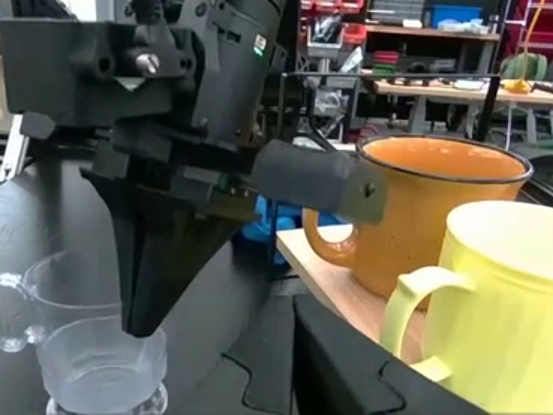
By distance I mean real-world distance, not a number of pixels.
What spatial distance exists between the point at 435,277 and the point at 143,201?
131 millimetres

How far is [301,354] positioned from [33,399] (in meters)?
0.26

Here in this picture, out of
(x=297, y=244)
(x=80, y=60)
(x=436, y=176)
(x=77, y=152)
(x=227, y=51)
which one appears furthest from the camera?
(x=77, y=152)

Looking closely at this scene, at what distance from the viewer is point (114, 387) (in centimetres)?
24.0

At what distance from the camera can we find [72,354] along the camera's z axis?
23.0 cm

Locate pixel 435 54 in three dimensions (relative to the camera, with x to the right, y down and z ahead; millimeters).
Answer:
(1172, -1133, 3734)

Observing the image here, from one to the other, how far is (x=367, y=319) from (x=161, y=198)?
171 mm

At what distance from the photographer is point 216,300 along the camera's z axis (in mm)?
395

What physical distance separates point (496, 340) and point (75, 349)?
0.643ft

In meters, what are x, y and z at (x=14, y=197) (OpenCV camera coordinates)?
(-0.313, -0.013, 0.555)

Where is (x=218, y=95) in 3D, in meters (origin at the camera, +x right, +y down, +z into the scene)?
(-0.024, -0.045, 0.196)

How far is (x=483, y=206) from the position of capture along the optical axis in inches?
10.29

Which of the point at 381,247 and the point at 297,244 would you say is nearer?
the point at 381,247

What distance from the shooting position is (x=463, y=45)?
3.74m

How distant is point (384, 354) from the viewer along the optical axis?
7.5cm

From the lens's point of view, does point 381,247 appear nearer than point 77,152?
Yes

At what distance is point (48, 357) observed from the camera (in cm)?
23.3

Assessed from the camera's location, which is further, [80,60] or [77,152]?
[77,152]

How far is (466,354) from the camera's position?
226 mm

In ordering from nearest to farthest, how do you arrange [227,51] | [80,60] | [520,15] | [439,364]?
1. [80,60]
2. [227,51]
3. [439,364]
4. [520,15]

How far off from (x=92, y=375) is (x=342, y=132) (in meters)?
2.12

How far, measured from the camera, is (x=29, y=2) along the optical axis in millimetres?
630

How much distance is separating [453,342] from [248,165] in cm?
12.8
